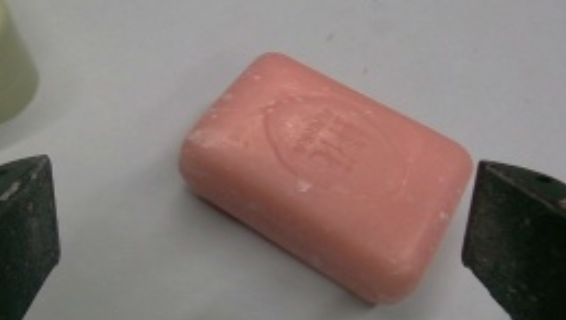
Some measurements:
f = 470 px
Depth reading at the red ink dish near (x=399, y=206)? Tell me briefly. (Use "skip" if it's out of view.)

skip

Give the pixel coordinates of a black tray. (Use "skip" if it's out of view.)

skip

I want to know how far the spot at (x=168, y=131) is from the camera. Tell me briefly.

Around 167 mm.

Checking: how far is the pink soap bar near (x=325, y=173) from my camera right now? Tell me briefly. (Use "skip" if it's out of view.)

Somewhere near 134 mm.

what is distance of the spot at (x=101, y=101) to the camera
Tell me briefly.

Around 169 mm.

